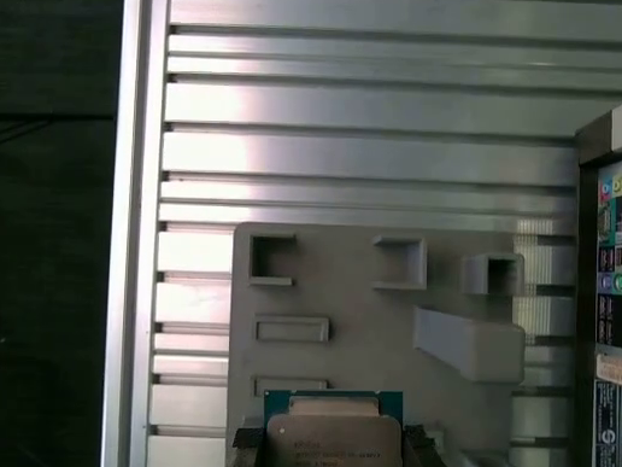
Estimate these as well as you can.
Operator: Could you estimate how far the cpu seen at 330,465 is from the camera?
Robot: 15 cm
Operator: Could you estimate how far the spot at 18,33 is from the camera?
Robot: 128 cm
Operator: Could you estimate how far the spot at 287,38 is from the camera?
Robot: 39 cm
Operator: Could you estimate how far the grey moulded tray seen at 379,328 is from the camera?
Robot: 37 cm
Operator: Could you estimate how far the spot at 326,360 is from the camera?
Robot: 36 cm
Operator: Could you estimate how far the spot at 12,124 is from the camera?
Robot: 116 cm
